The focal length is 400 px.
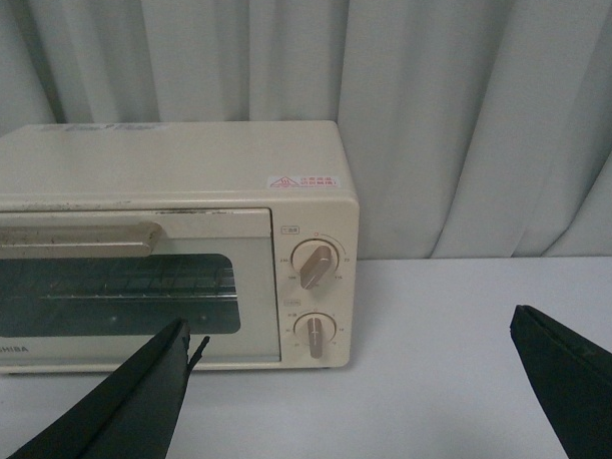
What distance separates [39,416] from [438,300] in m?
0.441

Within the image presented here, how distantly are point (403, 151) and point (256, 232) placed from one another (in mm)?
249

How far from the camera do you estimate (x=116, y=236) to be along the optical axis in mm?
268

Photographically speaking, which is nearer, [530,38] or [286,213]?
[286,213]

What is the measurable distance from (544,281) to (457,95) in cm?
27.9

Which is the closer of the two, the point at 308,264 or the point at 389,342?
the point at 308,264

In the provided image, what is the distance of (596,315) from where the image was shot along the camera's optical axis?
0.475 meters

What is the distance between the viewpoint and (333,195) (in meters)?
0.285

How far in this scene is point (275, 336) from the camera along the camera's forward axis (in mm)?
354

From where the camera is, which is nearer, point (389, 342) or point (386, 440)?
point (386, 440)

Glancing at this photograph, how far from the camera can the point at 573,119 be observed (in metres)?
0.445

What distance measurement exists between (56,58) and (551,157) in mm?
569

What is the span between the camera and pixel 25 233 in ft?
0.886

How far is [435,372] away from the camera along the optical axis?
40.4cm

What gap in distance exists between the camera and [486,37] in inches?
16.08

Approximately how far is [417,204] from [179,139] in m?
0.297

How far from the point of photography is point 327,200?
0.282 meters

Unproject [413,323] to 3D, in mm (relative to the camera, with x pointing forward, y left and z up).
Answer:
(464, -124, -109)

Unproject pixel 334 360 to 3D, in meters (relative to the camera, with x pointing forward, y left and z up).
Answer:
(0.377, -0.026, -0.124)

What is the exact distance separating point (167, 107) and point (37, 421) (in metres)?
0.335

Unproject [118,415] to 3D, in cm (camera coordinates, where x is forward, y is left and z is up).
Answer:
(6.8, 3.2, -3.2)
